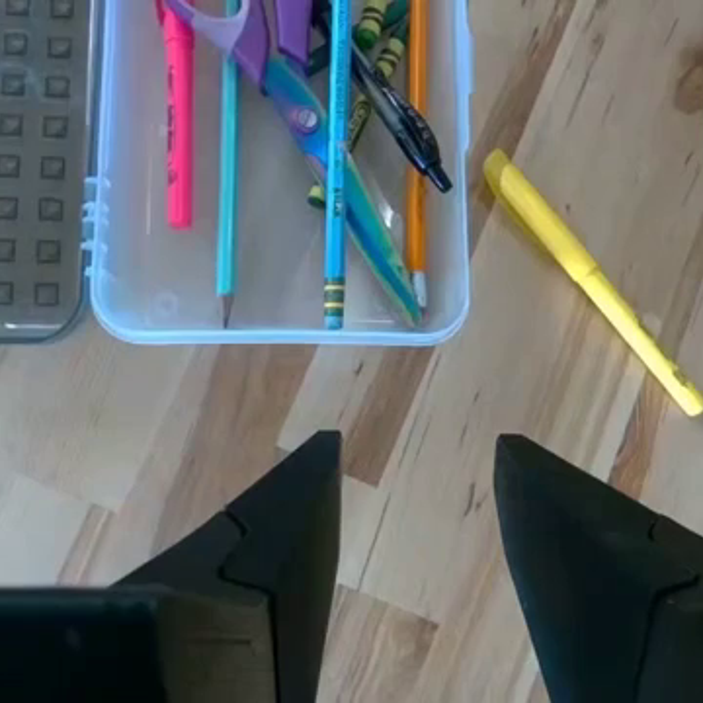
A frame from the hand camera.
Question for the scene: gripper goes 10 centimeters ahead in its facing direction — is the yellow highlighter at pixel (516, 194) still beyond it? yes
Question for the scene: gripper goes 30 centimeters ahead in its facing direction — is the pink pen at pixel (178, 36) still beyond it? no
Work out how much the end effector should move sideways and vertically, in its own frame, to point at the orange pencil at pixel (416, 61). The gripper should go 0.8 centimeters to the right and 8.1 centimeters up.
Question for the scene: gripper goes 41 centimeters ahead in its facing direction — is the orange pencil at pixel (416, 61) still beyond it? no
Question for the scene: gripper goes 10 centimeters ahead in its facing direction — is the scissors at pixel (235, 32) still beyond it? yes
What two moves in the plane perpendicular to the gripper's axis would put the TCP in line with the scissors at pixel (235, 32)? The in-plane displacement from the gripper axis to the scissors at pixel (235, 32) amounts to 6.3 centimeters to the left and 9.0 centimeters up.
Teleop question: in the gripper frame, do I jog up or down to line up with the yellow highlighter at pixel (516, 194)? It's up.
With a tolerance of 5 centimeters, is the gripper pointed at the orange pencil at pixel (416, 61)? no
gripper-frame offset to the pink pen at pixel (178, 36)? The hand-frame displacement from the fingertips to the pink pen at pixel (178, 36) is 8.9 centimeters to the left, 9.0 centimeters up and 18.6 centimeters forward.
